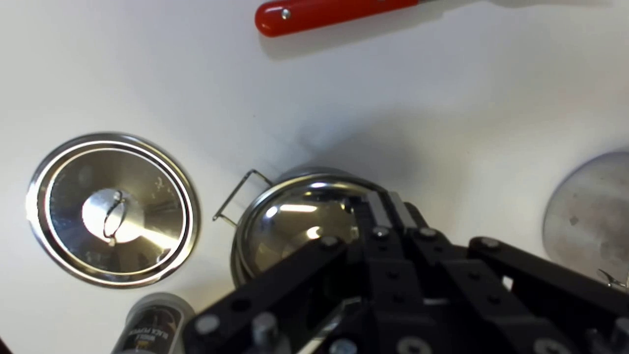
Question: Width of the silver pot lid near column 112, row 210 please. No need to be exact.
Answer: 98 mm.

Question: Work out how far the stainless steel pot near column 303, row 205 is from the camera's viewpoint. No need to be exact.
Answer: 192 mm.

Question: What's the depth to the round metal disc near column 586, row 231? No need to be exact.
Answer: 204 mm.

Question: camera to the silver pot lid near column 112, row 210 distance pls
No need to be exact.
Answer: 217 mm.

